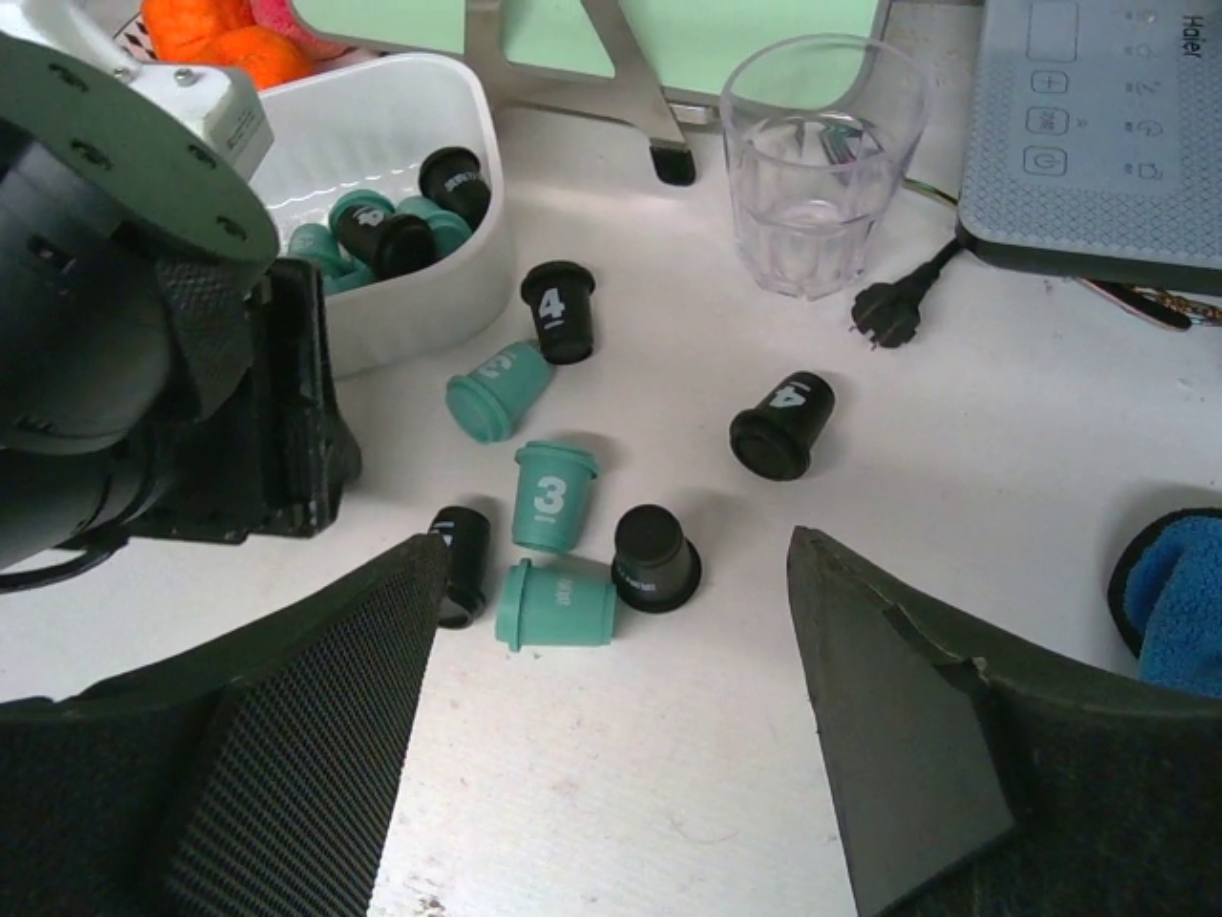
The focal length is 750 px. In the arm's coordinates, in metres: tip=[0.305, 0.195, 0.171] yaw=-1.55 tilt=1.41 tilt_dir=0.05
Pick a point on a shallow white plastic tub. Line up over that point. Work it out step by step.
Shallow white plastic tub: pixel (358, 125)
Going straight down, the gripper lands at: (668, 719)
Error right in the picture ≈ -0.159 m
Error up in the picture ≈ 0.310 m
Picture right, in the arm's axes = (cos(yaw), sin(yaw)) = (cos(-1.55), sin(-1.55)) = (0.021, -1.000)
Picture up, in the arm's axes = (-sin(yaw), cos(yaw)) = (1.000, 0.021)
Move = error right · picture right + error up · picture up = -0.159 · (0.021, -1.000) + 0.310 · (1.000, 0.021) = (0.307, 0.166) m
Target = tip + move = (0.305, 0.195) + (0.307, 0.166) = (0.612, 0.361) m
Length of the move = √(0.307² + 0.166²) = 0.349 m
Lined up already (within 0.02 m)? 0.349 ≥ 0.02, so no
